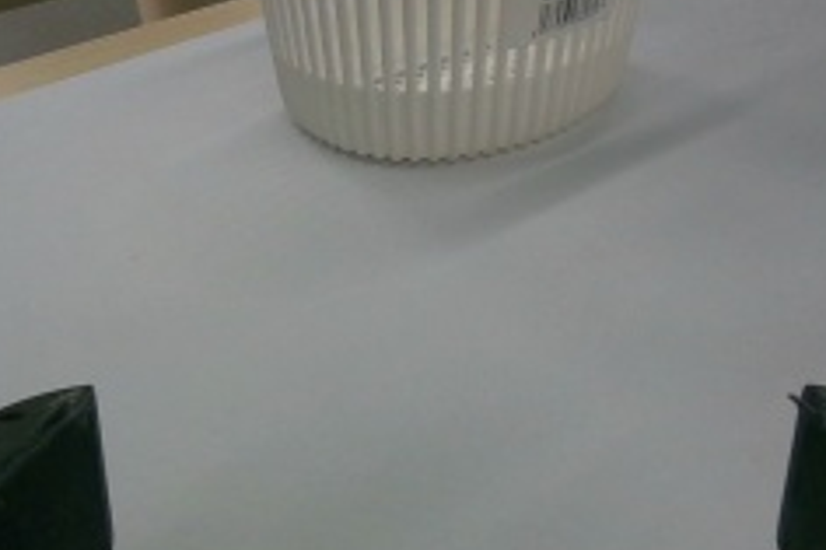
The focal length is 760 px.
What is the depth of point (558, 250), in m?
0.26
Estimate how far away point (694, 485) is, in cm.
18.6
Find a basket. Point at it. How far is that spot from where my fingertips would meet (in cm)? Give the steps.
Where the fingertips would meet: pixel (449, 415), depth ≈ 11.4 cm
Basket: pixel (449, 50), depth ≈ 26.3 cm
Forward = object depth - fingertip depth = 26.3 - 11.4 = 14.9 cm
Right of the fingertips ≈ 1.3 cm
Down from the fingertips ≈ -11.6 cm
Total distance = √(forward² + right² + down²) = √(14.9² + 1.3² + (-11.6)²) = 18.9 cm
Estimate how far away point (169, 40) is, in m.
0.44
